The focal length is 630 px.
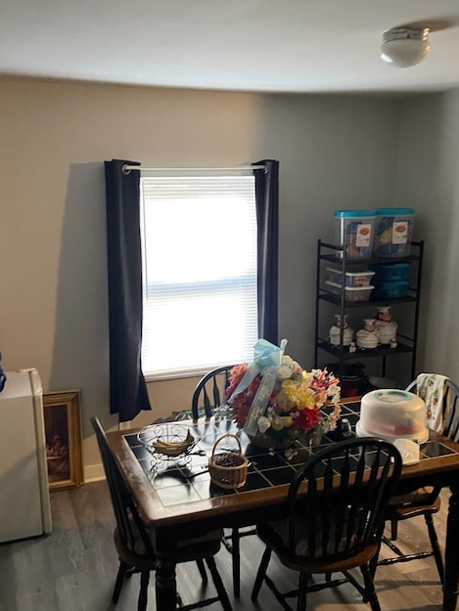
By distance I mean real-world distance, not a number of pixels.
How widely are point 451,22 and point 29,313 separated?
2.59 metres

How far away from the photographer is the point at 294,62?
2.80 m

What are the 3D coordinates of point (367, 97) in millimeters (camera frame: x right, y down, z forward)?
(881, -1331, 4031)

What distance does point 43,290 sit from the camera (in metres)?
3.58

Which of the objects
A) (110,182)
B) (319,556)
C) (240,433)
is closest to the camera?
(319,556)

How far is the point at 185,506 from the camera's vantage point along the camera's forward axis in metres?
2.16

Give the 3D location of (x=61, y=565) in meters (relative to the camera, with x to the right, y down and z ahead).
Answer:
(-0.81, 1.26, 2.99)

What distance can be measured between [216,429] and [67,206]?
5.23ft

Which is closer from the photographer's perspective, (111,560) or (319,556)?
(319,556)

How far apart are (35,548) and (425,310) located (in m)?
2.76

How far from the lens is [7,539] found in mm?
3163

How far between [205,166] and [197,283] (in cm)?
72

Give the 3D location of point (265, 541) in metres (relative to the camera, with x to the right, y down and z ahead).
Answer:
(0.14, 0.94, 2.47)

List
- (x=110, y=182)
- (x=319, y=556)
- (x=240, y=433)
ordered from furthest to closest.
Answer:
(x=110, y=182)
(x=240, y=433)
(x=319, y=556)

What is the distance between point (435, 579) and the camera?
2.90 meters

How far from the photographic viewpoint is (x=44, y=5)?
6.04 feet

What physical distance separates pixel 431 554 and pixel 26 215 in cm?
270

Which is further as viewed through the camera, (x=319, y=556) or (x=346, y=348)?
(x=346, y=348)

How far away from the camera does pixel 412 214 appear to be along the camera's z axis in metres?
3.99

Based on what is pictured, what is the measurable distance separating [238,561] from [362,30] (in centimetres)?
224

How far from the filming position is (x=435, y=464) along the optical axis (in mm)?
2442

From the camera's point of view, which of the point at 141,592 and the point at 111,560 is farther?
the point at 111,560

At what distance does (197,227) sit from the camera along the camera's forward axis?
12.7 feet
